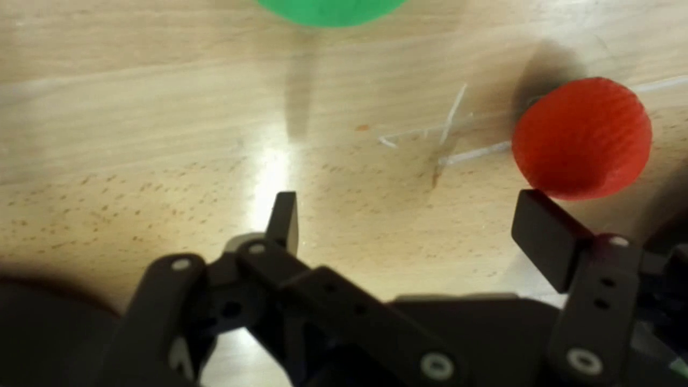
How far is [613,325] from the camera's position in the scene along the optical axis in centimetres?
7.5

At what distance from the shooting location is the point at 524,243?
0.151 metres

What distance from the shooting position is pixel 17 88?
0.143 metres

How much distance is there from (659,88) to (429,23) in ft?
0.336

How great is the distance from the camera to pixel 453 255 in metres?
0.220

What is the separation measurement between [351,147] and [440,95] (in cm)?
4.2

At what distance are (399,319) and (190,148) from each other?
0.123 metres

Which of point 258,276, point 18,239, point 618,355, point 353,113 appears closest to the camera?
point 618,355

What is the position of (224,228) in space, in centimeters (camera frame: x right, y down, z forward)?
(-6.0, 1.6, 19.4)

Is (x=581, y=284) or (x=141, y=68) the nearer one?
(x=581, y=284)

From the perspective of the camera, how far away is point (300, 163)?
0.172 meters

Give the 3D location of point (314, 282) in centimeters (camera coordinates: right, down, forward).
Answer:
(-0.7, 2.0, 9.0)

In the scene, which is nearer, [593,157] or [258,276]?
[258,276]

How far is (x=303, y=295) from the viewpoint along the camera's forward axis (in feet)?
0.283

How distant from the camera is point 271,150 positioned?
0.167 metres

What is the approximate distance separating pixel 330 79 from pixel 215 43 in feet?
0.139

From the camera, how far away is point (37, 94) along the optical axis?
0.476 feet

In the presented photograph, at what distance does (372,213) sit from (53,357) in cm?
15.5

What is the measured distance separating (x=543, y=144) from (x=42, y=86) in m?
0.183

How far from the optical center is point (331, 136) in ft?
0.542

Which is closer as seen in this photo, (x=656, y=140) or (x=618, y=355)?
(x=618, y=355)

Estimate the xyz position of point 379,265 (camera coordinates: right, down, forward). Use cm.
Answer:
(1.9, 4.0, 22.2)

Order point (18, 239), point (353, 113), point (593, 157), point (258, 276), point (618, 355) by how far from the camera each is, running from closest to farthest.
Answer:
point (618, 355) < point (258, 276) < point (593, 157) < point (353, 113) < point (18, 239)
